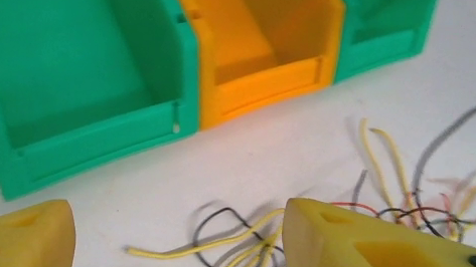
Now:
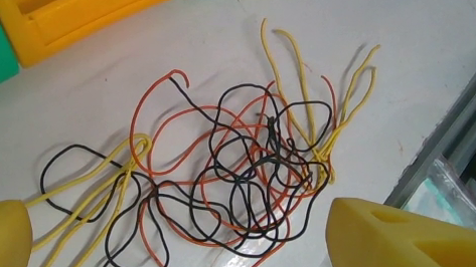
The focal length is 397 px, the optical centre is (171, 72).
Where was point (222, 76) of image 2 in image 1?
[348, 169]
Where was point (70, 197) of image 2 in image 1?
[215, 255]
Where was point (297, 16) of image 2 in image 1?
[413, 125]
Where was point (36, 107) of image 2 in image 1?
[193, 168]
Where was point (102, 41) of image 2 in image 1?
[248, 120]
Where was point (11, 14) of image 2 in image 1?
[209, 85]
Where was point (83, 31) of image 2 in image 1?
[249, 108]
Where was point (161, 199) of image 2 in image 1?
out of view
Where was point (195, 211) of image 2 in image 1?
out of view
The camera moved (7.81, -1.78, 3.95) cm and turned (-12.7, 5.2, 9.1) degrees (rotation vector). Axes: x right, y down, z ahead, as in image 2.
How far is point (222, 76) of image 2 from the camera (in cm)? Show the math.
Match in image 1: (348, 169)
Lens distortion: small
Corrected for the turn = (348, 169) rotated by (12.7, -5.2, -9.1) degrees = (309, 53)
Parallax in x = 309 - 222 = 87 px
Pixels from centre = 309 - 171 = 138 px
Depth = (focal length × move right - pixels from centre × move ahead) / parallax = (397 × 7.81 - 138 × 3.95) / 87 = (3100.57 - 545.1) / 87 = 2555.47 / 87 = 29.4 cm
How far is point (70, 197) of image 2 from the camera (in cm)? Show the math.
Match in image 1: (215, 255)
Lens distortion: small
Corrected for the turn = (215, 255) rotated by (12.7, -5.2, -9.1) degrees = (196, 150)
Parallax in x = 196 - 70 = 126 px
Pixels from centre = 196 - 171 = 25 px
Depth = (focal length × move right - pixels from centre × move ahead) / parallax = (397 × 7.81 - 25 × 3.95) / 126 = (3100.57 - 98.75) / 126 = 3001.82 / 126 = 23.8 cm
